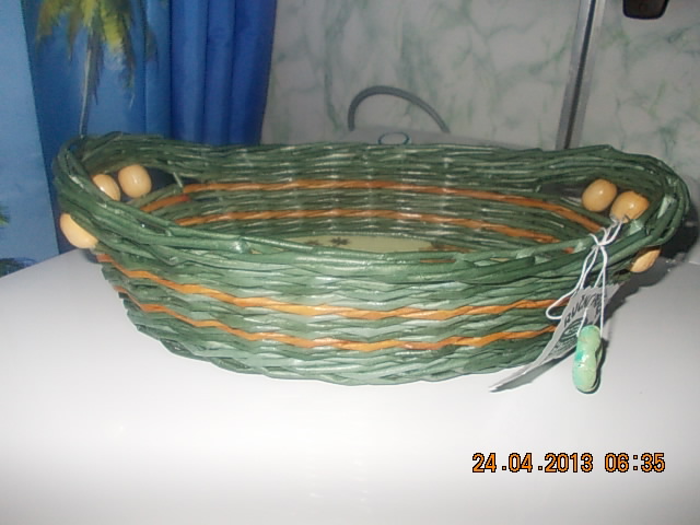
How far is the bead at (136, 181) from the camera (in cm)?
35.3
